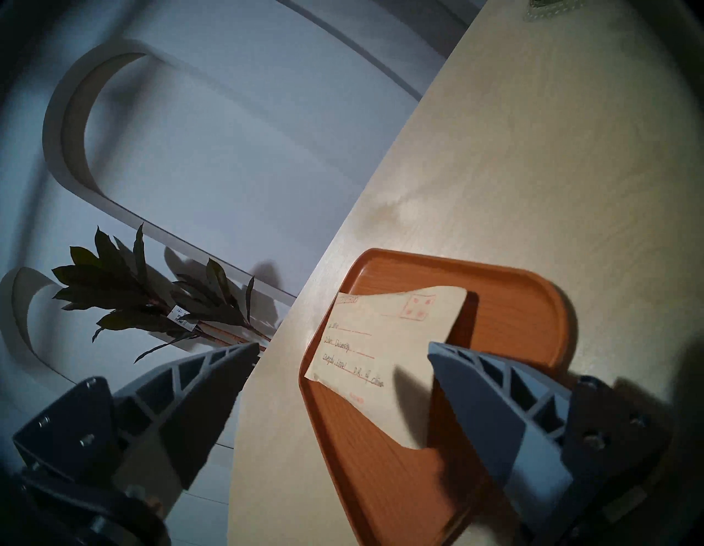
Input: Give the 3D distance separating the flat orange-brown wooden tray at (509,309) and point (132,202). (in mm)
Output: 1758 millimetres.
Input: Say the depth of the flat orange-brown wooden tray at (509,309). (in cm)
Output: 13.3 centimetres.
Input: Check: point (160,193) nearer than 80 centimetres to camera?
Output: Nope.
